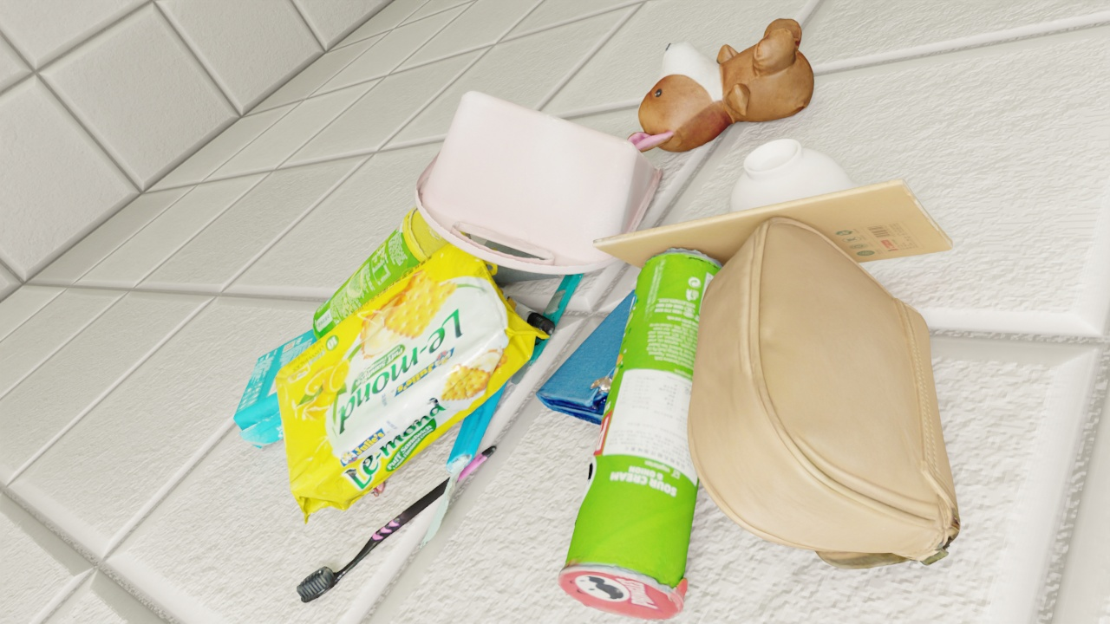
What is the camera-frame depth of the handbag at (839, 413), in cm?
45.6
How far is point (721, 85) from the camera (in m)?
0.788
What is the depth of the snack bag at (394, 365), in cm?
67.9
